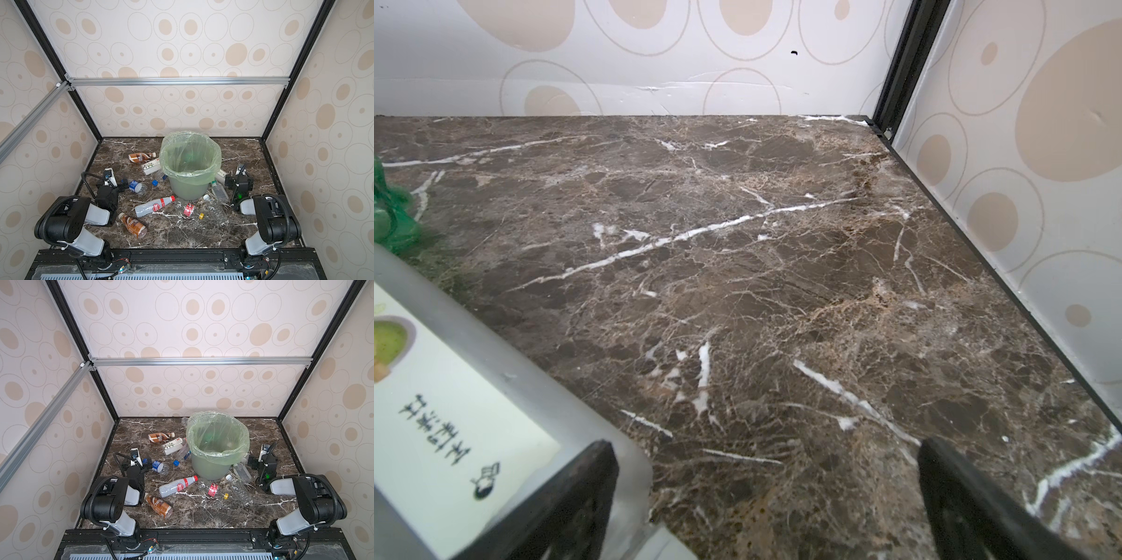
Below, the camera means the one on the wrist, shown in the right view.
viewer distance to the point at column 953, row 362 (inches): 7.5
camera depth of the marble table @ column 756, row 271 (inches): 9.0
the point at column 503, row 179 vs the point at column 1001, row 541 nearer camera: point at column 1001, row 541
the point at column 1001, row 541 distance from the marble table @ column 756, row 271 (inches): 7.2
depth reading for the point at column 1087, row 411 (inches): 6.9
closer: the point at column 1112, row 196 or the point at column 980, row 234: point at column 1112, row 196
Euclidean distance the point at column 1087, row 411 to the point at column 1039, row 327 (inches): 2.5
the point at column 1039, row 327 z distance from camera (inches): 8.8
